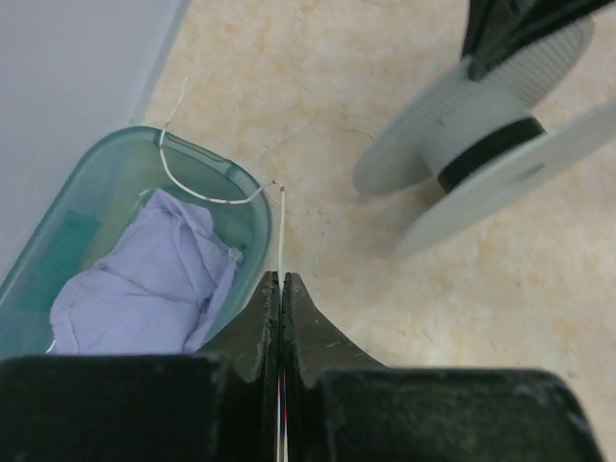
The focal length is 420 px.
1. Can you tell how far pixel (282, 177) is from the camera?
Approximately 48.0 cm
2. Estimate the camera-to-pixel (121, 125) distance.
Approximately 56.1 cm
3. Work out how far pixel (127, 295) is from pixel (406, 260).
Approximately 27.5 cm
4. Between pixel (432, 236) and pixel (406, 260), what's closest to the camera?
Pixel (432, 236)
